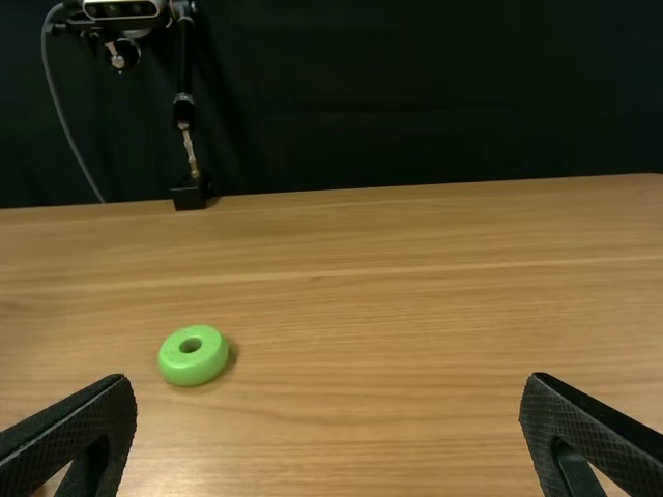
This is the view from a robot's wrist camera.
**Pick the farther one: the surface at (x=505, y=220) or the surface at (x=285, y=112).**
The surface at (x=285, y=112)

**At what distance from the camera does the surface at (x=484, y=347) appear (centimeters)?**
31.8 centimetres

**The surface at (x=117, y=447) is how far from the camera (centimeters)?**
8.8 centimetres

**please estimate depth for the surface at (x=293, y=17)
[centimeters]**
61.4 centimetres

